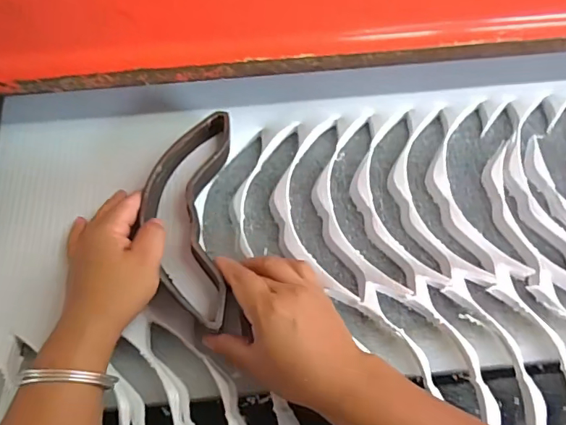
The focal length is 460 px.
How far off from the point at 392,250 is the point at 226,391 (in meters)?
0.20

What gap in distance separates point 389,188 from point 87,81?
0.32m

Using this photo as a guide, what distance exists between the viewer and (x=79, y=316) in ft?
1.09

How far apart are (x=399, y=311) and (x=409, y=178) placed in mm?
141

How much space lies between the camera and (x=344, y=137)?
0.49 m

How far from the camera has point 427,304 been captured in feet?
1.36

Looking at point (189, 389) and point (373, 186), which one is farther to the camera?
point (373, 186)

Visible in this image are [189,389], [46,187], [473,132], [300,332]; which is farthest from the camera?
[473,132]

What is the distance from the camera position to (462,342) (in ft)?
1.33

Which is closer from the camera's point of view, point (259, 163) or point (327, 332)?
point (327, 332)

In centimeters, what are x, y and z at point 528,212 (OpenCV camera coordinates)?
(24.6, 0.0, 47.2)

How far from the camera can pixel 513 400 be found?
1.402 feet

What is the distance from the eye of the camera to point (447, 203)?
1.541 feet

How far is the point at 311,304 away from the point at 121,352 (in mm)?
171

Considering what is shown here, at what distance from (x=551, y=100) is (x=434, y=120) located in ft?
0.43

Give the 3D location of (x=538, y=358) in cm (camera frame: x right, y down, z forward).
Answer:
(22.6, 12.8, 42.0)

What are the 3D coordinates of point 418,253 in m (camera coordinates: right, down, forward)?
(0.132, 0.039, 0.457)

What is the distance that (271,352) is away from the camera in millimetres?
339

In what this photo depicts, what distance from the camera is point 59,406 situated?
0.31 m

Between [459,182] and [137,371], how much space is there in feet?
1.19

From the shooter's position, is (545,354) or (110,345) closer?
(110,345)

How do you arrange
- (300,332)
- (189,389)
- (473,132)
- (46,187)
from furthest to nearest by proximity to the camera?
(473,132) → (46,187) → (189,389) → (300,332)

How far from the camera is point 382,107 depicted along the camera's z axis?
20.12 inches
